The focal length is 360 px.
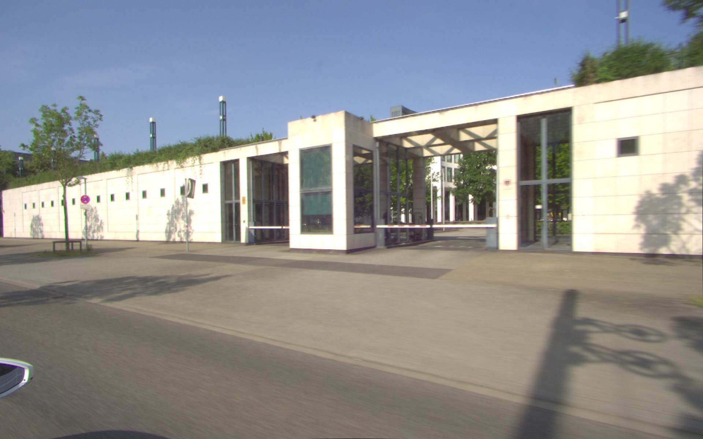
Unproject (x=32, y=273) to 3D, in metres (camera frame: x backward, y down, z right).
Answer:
(-11.80, 1.48, -10.48)

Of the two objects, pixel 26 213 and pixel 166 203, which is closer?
pixel 166 203

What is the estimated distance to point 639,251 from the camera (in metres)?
11.4

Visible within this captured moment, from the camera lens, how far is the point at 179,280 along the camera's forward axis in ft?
31.5

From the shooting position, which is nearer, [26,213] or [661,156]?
[661,156]

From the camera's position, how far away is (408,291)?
25.1ft

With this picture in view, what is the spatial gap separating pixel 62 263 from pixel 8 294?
6540mm

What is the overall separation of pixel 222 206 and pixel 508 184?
16.5m

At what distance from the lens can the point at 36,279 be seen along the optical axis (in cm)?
1040

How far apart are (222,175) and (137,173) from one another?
32.1ft

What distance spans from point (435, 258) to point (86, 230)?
33.1 metres

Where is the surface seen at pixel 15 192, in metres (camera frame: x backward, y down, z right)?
(-41.82, -3.75, -39.19)

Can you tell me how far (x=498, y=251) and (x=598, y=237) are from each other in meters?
3.19

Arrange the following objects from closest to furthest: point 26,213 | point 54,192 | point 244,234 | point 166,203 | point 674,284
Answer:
point 674,284
point 244,234
point 166,203
point 54,192
point 26,213

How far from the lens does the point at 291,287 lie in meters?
8.23

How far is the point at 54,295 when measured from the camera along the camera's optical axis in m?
8.25

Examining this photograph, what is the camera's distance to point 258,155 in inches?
805

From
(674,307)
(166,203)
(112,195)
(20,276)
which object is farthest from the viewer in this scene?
(112,195)

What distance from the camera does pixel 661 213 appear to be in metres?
11.1

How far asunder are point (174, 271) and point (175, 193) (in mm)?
15626

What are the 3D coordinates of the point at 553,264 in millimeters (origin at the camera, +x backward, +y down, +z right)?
(-10684, 1093, 5974)

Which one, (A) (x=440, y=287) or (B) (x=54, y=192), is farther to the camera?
(B) (x=54, y=192)

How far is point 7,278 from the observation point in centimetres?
1084
